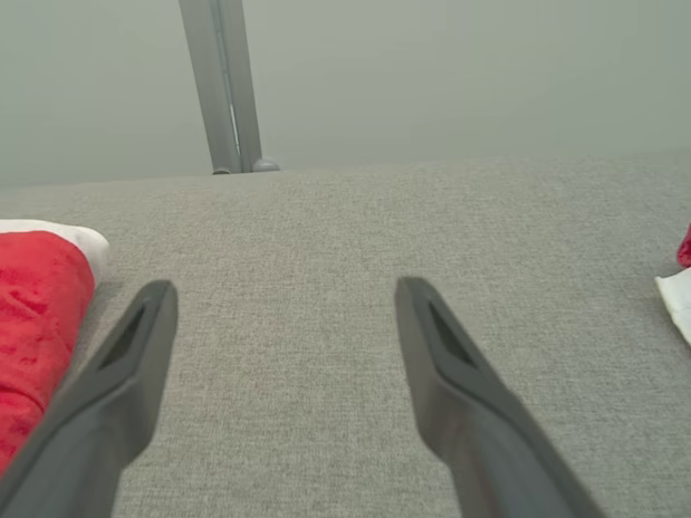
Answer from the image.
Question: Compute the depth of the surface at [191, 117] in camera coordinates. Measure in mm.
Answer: 714 millimetres

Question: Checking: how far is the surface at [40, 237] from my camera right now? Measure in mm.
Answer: 258 millimetres

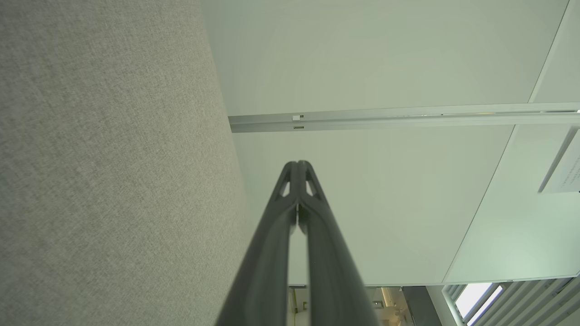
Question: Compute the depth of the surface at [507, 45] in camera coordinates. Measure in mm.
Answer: 553 millimetres

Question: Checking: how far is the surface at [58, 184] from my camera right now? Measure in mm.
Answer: 127 millimetres

